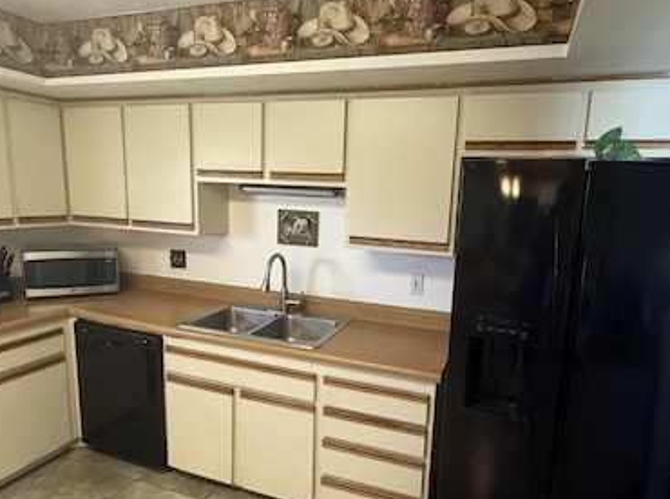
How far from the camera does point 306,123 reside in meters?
2.33

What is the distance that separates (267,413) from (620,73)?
2.14m

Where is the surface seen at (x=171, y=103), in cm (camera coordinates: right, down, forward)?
(-90, -79, 265)

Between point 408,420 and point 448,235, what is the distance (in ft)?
2.75

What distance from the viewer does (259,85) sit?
237 cm

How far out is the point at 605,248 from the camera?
1.43 metres

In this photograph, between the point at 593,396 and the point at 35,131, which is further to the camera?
the point at 35,131

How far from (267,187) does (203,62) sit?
2.22ft

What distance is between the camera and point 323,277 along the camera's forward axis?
2.71 m

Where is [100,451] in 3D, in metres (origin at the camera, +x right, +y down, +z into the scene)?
(-1.40, 1.22, 2.77)

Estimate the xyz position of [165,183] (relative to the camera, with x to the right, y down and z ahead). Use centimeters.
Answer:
(-95, -36, 270)

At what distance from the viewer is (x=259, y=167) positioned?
2460 millimetres

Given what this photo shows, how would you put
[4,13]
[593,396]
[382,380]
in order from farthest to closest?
[4,13] → [382,380] → [593,396]

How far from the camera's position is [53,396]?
8.64 feet

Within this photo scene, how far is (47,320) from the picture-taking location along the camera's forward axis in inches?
102

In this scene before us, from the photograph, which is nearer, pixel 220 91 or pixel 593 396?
pixel 593 396

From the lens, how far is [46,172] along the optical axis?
9.32 feet

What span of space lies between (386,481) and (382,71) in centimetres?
182

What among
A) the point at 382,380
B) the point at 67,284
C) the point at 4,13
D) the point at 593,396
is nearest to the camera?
the point at 593,396

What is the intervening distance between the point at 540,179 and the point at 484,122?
24.4 inches

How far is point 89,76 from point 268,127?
3.19 feet

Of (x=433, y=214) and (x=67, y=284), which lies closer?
(x=433, y=214)

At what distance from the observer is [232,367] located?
7.56 feet
